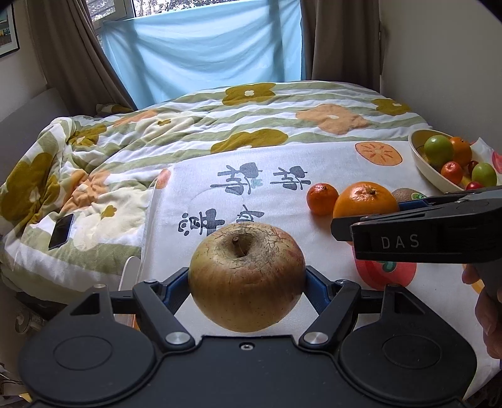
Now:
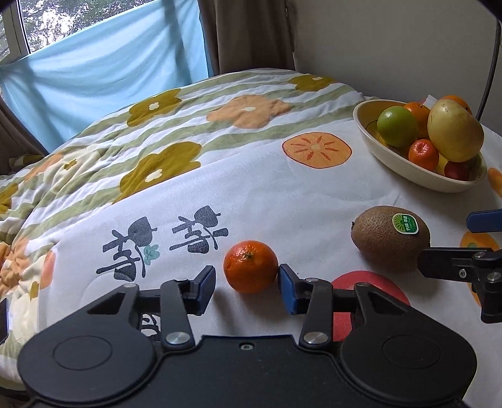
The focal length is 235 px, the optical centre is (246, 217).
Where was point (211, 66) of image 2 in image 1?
[305, 69]
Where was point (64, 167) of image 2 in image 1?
[158, 123]
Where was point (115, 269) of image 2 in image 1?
[227, 186]
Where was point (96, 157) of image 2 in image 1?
[190, 122]
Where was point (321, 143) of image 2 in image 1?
[382, 150]
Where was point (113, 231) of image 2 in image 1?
[227, 166]
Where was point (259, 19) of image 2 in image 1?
[354, 37]
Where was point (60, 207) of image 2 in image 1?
[149, 154]
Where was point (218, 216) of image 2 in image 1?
[305, 173]
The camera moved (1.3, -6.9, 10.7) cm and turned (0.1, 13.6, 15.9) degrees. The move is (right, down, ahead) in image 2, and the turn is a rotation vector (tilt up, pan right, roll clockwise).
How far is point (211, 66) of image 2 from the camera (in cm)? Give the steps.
Match in image 1: (305, 69)
Lens distortion: too large to triangulate
Depth ≈ 122.7 cm
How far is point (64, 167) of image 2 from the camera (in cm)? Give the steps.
Match in image 1: (158, 123)
Lens distortion: too large to triangulate
Depth ≈ 69.7 cm
